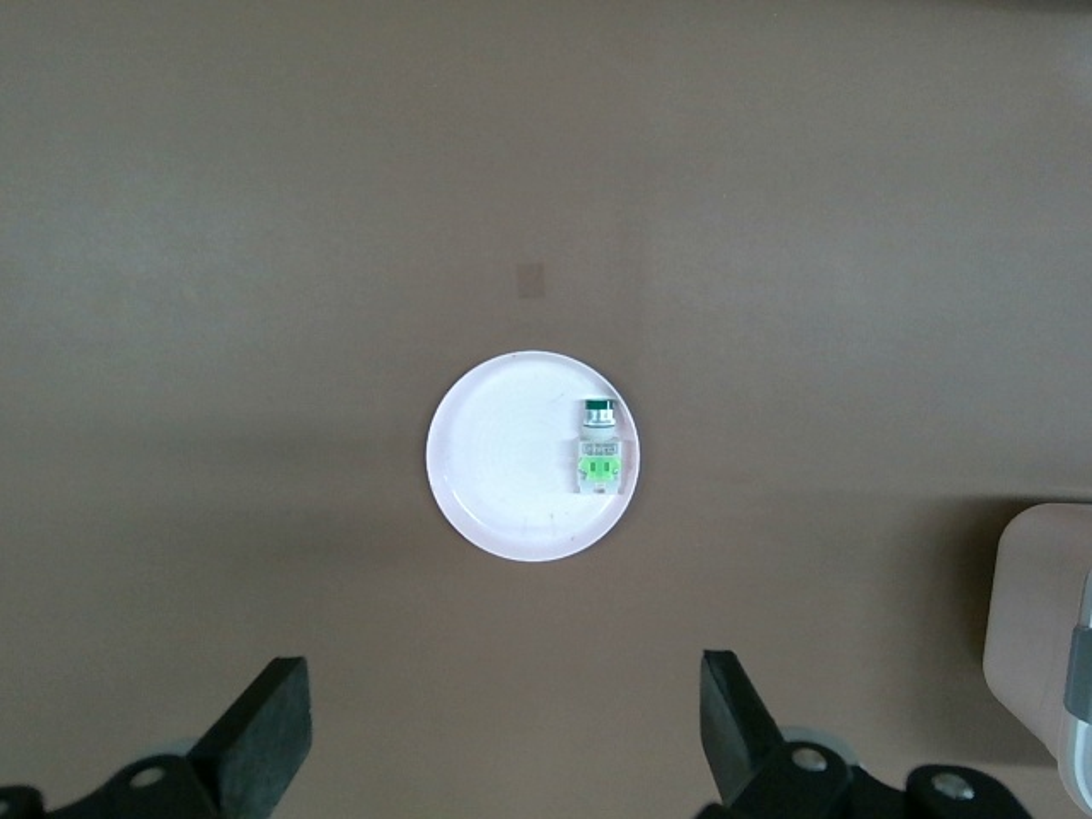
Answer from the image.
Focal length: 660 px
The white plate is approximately 0.186 meters in width.
